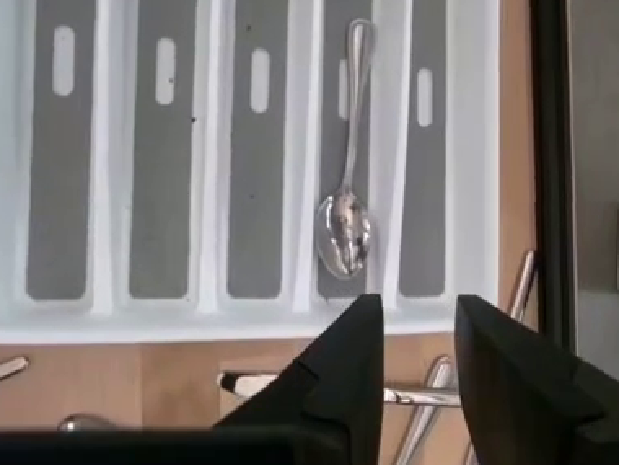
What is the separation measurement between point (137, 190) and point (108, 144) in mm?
33

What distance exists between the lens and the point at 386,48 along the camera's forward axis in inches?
14.54

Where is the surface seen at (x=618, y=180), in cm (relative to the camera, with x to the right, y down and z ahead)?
(85.5, -14.5, 137.5)

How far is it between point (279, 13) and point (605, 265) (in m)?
1.340

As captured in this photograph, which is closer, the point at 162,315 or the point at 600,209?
the point at 162,315

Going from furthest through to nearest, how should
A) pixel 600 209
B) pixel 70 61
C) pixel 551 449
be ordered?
pixel 600 209, pixel 70 61, pixel 551 449

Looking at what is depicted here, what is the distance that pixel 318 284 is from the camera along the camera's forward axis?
355 millimetres

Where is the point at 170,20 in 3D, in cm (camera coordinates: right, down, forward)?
(-8.8, -13.6, 34.8)

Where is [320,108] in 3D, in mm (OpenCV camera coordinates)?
(8, -84, 360)

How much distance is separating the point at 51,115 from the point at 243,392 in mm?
210

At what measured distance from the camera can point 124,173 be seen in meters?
0.343

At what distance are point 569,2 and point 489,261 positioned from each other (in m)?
0.219

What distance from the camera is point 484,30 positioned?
1.168 ft

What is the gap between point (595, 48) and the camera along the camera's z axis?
135.6cm

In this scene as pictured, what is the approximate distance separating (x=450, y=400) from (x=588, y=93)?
127.1 cm

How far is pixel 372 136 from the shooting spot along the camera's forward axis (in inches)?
14.63

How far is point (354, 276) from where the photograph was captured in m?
0.348

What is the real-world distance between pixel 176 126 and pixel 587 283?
4.399 ft

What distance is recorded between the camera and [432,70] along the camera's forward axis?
0.382 meters

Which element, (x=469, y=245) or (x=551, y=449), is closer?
(x=551, y=449)

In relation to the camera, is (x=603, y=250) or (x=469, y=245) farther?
(x=603, y=250)

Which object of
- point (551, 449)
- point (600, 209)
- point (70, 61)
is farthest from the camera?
point (600, 209)

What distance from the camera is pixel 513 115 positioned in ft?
1.293
